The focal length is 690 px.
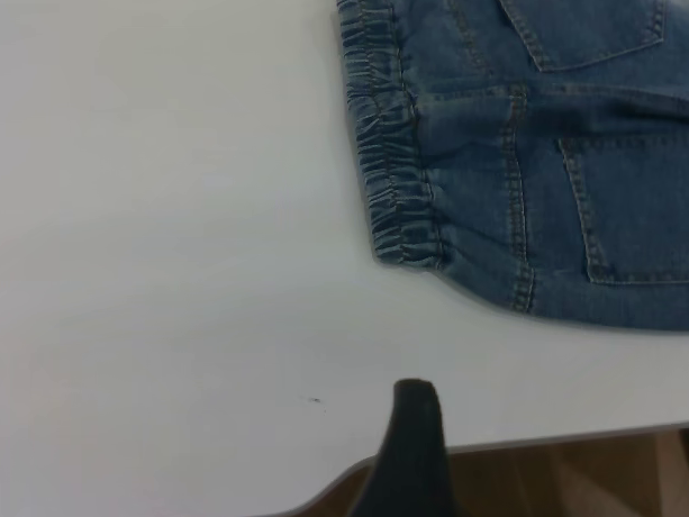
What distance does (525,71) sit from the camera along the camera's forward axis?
0.493 m

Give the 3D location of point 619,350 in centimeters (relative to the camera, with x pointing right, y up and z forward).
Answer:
(17.0, -5.7, 42.6)

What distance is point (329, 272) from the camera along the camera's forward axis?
0.449 meters

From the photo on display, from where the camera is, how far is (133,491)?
37.5 cm

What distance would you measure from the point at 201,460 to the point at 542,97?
32.6 centimetres

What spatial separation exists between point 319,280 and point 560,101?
0.209 metres

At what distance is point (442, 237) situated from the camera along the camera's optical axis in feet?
1.404

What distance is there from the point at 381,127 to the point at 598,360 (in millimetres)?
201

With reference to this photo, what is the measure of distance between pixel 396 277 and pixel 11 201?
0.263 metres

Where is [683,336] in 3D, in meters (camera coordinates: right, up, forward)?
(0.212, -0.049, 0.430)

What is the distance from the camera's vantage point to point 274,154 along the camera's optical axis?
0.495 metres

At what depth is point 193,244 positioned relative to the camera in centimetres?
45.7

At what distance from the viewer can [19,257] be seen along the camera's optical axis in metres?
0.449

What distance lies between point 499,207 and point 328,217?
114 mm

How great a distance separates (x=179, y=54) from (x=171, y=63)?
1.0 centimetres

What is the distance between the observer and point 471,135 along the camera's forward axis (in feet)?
1.518

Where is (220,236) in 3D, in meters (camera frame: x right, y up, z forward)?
(-0.082, 0.015, 0.461)

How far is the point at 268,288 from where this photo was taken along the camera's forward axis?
17.39 inches
